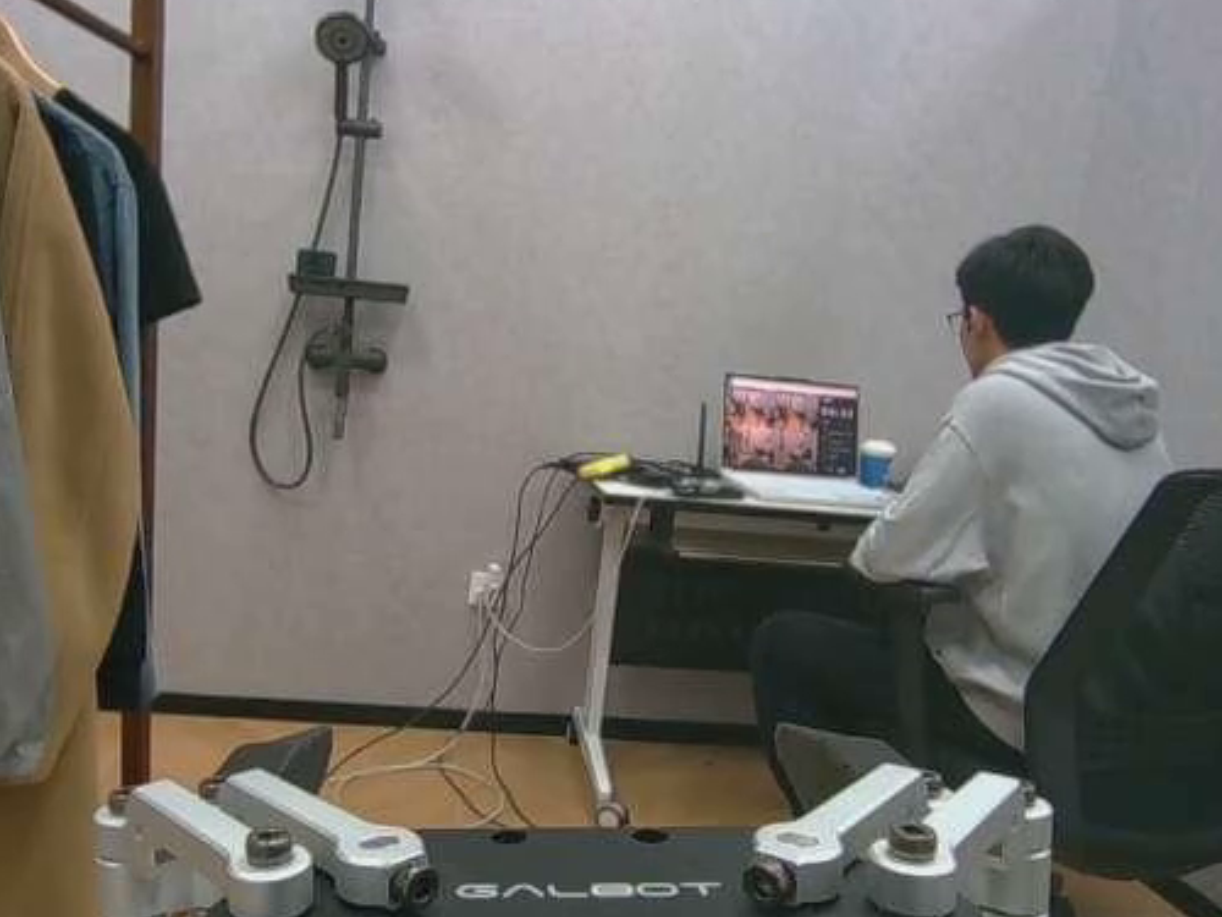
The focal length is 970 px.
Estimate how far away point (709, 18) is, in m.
2.25
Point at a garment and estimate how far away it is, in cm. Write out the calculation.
Pixel: (1010, 512)
Opposite edges: (935, 653), (1097, 349)
Size in the image = sqrt((1097 - 935)**2 + (653 - 349)**2) = 344 px
Real size ~ 52.4 cm
Depth = focal length * real size / size in the image = 970 * 52.4 / 344 = 147.8 cm
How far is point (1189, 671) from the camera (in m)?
1.31
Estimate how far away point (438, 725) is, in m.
2.51
